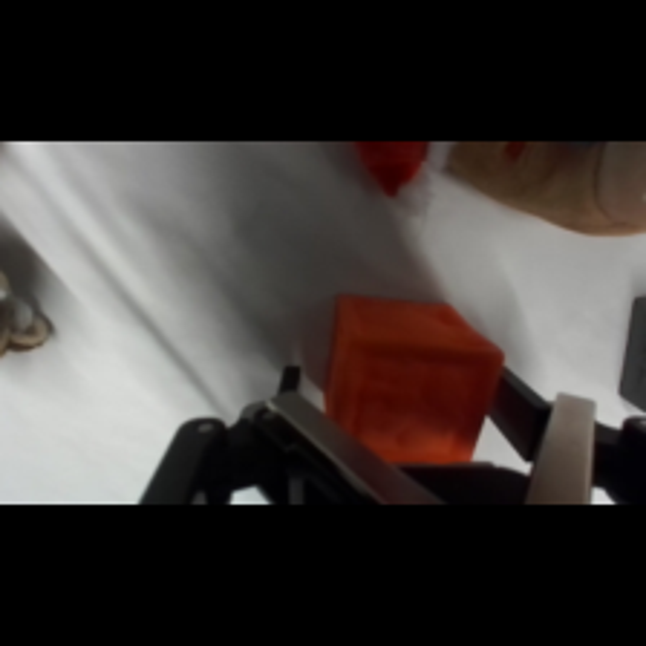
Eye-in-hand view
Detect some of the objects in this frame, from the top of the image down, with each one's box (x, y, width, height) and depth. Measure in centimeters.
1. brown object: [450, 141, 196, 95]; 9.5 cm
2. beige brown figurine: [0, 274, 49, 81]; 15.0 cm
3. red object: [326, 297, 179, 167]; 12.3 cm

